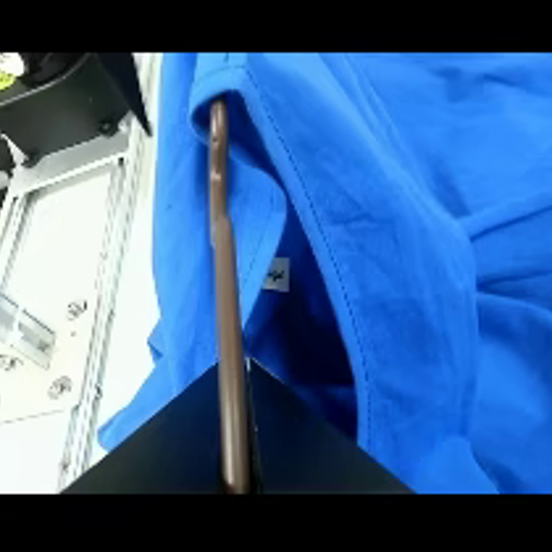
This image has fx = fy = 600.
the point at <69, 98> vs the point at <88, 398> farther	The point at <69, 98>.
the point at <77, 93> depth value	615 mm.
the point at <521, 366> depth from viewpoint	310 mm.
Euclidean the point at <90, 93>–the point at <48, 414>	341 mm.
3D dist the point at <88, 398> to the point at <119, 174>	252 mm.
